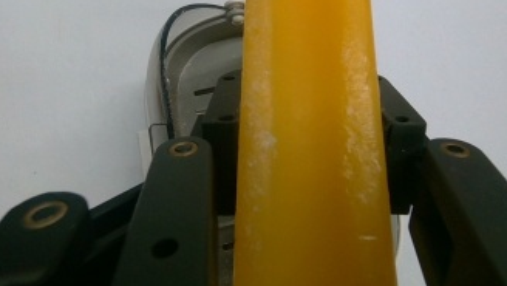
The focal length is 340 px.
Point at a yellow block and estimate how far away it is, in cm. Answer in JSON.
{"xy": [313, 235], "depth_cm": 6.7}
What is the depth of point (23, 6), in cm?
16.6
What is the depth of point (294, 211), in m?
0.068
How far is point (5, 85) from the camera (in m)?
0.152
